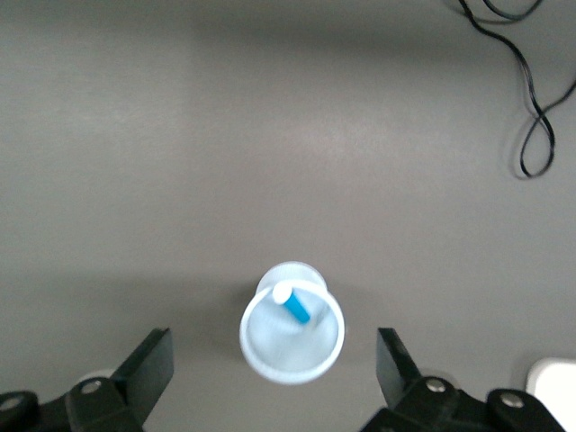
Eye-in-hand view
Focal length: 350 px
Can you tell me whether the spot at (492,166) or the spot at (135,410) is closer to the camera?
The spot at (135,410)
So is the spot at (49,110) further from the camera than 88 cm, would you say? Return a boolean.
False
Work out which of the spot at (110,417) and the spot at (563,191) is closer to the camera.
The spot at (110,417)
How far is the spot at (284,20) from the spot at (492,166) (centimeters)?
28.8 cm
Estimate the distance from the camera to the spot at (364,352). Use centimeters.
40.7 cm
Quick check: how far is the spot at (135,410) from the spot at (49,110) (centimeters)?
37.5 cm
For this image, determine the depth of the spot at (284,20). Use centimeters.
37.9 cm
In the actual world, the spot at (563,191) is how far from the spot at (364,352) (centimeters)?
30.3 cm
